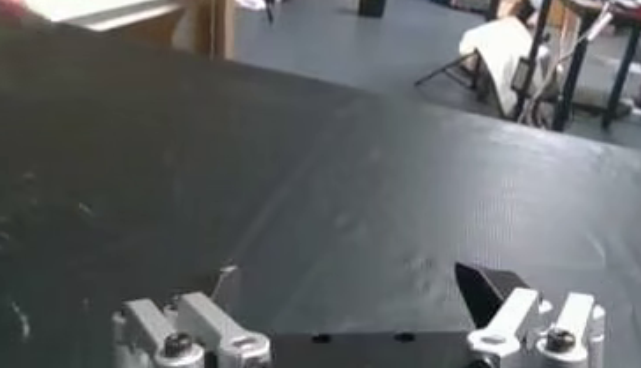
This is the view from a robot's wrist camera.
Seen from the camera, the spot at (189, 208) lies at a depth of four hundred seven millimetres.
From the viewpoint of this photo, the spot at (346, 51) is three thousand nine hundred forty-two millimetres away.
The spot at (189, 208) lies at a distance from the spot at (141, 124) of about one hundred forty-nine millimetres.
